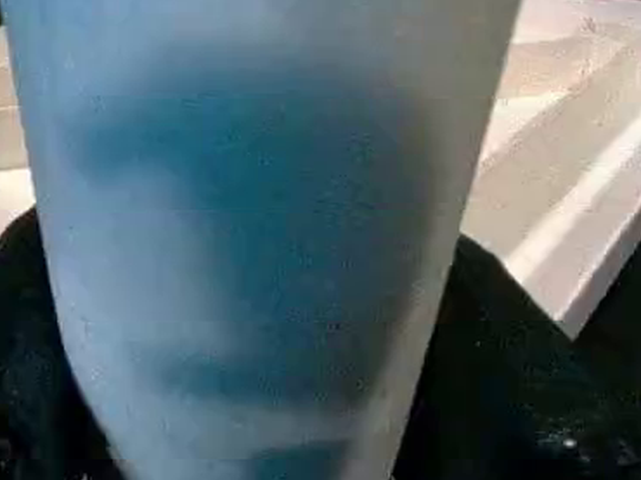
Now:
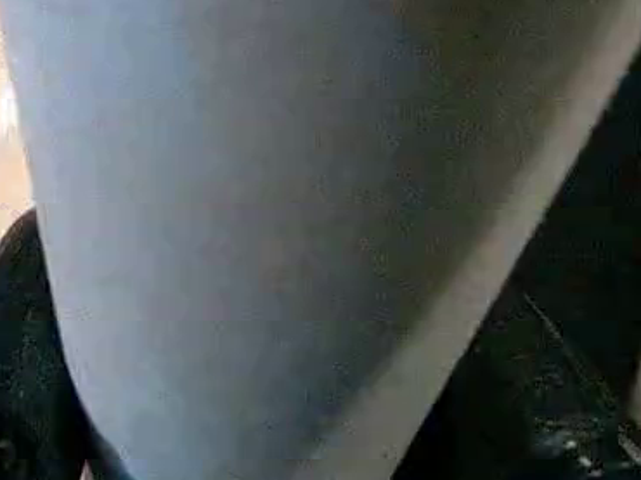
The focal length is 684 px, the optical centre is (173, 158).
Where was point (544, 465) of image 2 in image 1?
on the gripper
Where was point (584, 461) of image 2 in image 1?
on the gripper
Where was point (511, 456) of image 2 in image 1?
on the gripper
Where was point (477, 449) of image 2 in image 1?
on the gripper
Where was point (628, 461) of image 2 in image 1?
on the gripper
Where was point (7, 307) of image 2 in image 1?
on the gripper
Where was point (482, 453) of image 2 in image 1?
on the gripper
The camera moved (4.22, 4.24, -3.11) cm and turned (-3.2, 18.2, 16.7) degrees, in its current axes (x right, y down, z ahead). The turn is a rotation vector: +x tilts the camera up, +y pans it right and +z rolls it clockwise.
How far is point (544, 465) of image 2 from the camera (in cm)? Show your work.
Same point in image 1: it moves with the camera, so can't triangulate
Depth ≈ 6.6 cm
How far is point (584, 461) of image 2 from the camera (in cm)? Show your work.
Same point in image 1: it moves with the camera, so can't triangulate
Depth ≈ 6.4 cm
